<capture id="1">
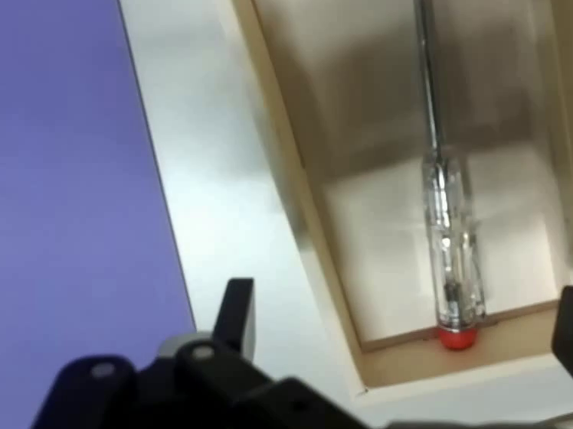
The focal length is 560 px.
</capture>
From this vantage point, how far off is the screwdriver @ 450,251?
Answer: About 21.1 cm
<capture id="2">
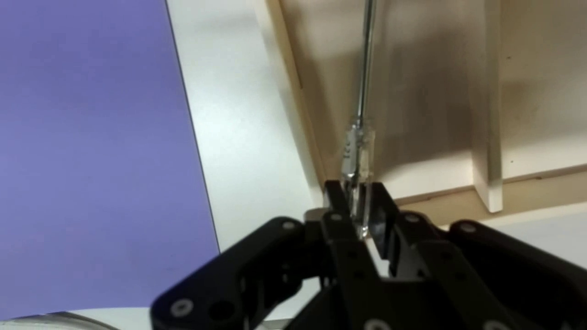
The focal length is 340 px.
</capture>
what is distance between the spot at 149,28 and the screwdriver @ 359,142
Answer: About 11.7 cm
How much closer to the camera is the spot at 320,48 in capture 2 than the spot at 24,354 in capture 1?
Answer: 8.2 cm
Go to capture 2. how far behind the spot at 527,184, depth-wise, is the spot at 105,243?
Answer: About 4.4 cm
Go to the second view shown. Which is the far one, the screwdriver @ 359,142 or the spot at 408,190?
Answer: The spot at 408,190
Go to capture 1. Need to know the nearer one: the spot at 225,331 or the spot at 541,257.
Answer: The spot at 225,331
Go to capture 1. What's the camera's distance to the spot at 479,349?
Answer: About 21.2 cm
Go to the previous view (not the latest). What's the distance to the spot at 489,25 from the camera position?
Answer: About 18.4 cm
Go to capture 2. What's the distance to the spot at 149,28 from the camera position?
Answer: About 16.6 cm
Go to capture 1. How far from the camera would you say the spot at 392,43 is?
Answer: About 18.9 cm
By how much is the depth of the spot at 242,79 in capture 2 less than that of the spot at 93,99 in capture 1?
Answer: 3.3 cm
